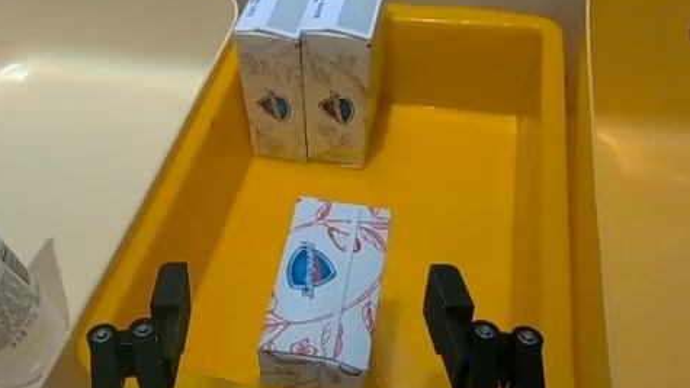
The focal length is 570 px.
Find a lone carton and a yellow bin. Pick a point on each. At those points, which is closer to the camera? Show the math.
Lone carton: pixel (326, 326), depth ≈ 18.0 cm
Yellow bin: pixel (461, 214), depth ≈ 32.0 cm
Comparison: 18.0 < 32.0
Closer to the camera: lone carton
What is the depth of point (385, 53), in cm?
35.0
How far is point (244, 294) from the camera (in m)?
0.305
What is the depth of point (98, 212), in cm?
35.9
